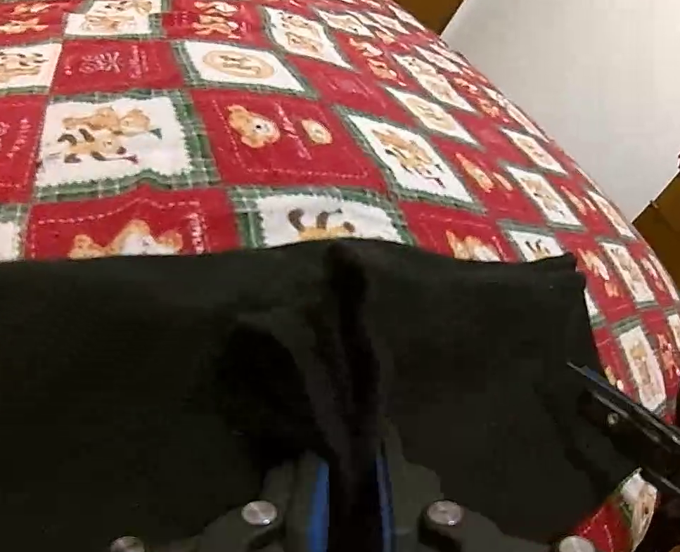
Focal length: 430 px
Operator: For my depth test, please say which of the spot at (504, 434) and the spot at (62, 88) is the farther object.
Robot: the spot at (62, 88)
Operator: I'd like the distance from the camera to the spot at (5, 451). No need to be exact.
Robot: 3 inches
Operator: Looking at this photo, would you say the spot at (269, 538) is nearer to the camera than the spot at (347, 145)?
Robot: yes
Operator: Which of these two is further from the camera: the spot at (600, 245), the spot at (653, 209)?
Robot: the spot at (653, 209)
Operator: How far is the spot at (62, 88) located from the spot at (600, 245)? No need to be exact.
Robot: 19 inches
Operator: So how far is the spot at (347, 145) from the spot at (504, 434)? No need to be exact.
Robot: 7 inches
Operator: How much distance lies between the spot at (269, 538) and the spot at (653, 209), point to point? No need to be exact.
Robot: 67 inches
